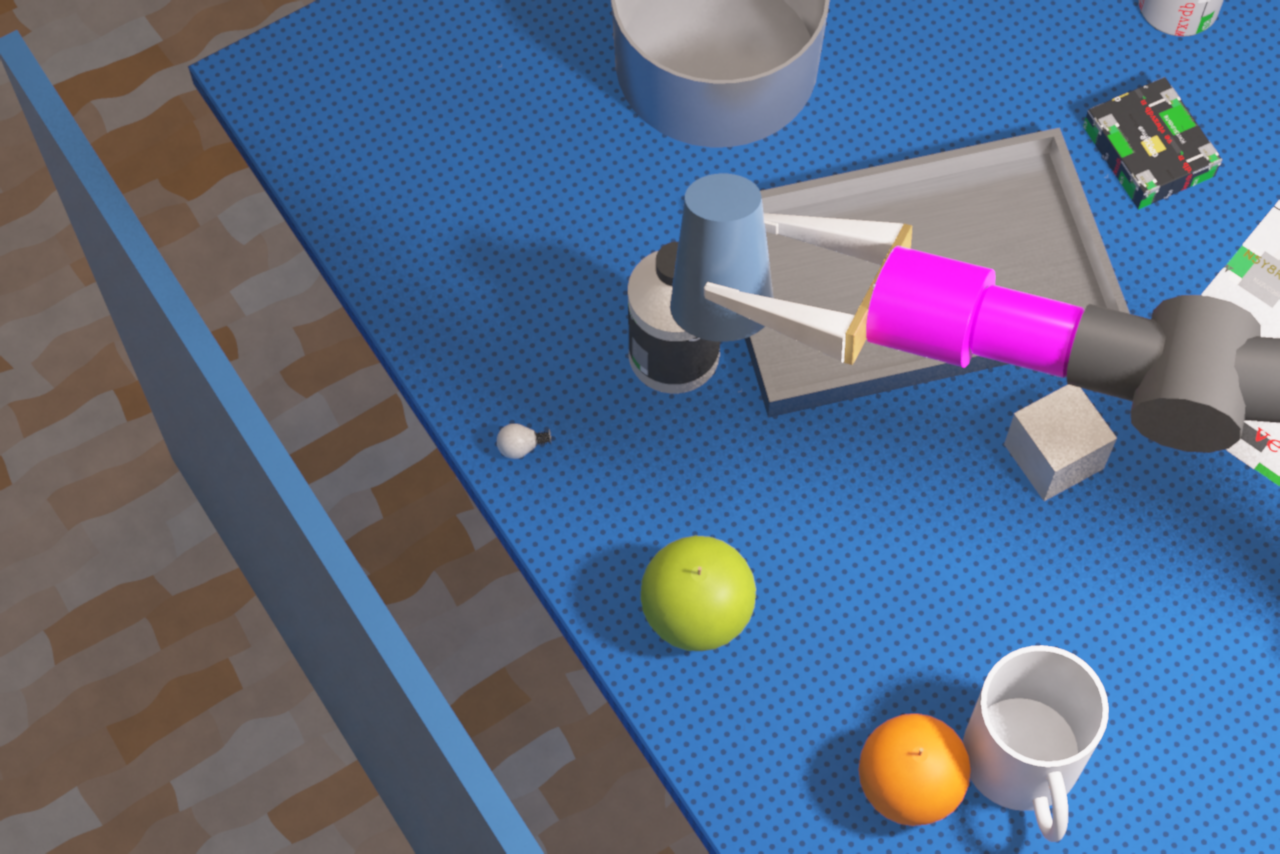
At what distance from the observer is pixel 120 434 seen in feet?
8.091

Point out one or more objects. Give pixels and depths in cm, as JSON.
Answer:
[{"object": "bottle", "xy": [657, 333], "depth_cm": 170.5}, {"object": "cup", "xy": [720, 256], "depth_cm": 142.2}]

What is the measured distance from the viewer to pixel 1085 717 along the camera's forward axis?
1627 mm

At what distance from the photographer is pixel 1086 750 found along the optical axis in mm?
1559

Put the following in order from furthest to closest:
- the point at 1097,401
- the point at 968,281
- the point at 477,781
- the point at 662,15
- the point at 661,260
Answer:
the point at 662,15
the point at 1097,401
the point at 661,260
the point at 477,781
the point at 968,281

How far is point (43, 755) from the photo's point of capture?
2.317 metres

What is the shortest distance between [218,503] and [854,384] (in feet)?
2.306

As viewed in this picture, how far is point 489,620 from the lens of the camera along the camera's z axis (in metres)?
2.378

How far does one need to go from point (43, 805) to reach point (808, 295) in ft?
3.200

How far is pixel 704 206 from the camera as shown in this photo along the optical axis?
1417 mm

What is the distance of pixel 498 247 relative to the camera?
1.842 metres

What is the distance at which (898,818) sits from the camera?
5.268 feet

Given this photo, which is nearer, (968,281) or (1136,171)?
(968,281)

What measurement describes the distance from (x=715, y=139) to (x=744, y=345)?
0.179m

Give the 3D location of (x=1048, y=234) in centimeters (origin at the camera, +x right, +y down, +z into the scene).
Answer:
(31.9, -15.0, 184.4)

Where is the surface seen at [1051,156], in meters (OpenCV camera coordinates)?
(0.327, -0.215, 1.872)

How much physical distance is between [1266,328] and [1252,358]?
1.607ft

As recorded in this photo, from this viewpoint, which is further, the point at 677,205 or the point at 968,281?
the point at 677,205
